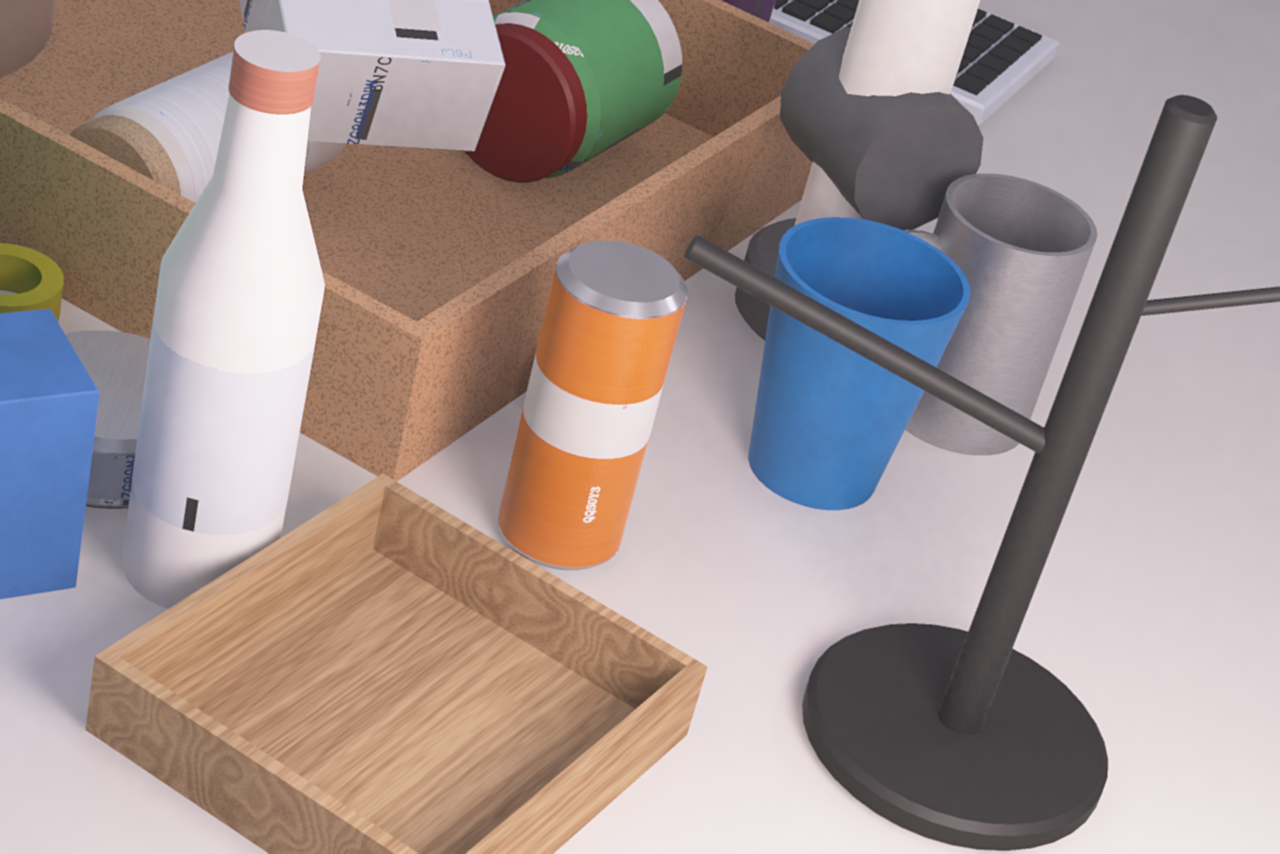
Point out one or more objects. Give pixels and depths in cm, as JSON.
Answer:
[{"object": "cup", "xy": [828, 388], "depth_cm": 110.9}, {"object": "can", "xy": [590, 403], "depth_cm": 102.4}]

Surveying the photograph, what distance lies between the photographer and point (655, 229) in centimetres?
122.4

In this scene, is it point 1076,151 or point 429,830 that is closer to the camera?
point 429,830

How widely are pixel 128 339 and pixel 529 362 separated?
18.5 centimetres

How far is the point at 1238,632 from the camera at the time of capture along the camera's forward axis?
1.145 meters

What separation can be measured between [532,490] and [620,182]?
13.27 inches

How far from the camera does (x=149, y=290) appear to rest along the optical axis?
1.128m

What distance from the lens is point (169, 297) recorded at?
3.064 ft

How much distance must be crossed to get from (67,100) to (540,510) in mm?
398

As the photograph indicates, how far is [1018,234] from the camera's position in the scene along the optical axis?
122.5 centimetres

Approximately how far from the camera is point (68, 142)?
44.24 inches

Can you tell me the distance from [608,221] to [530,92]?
5.67 inches

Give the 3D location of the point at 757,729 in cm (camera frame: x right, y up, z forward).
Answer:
(4.6, -11.9, 101.9)

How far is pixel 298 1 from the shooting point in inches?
46.69

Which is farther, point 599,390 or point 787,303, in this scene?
point 599,390

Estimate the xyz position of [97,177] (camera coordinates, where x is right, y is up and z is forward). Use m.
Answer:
(-0.234, 0.108, 1.117)

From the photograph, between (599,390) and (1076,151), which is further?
(1076,151)

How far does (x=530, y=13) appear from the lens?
1294mm
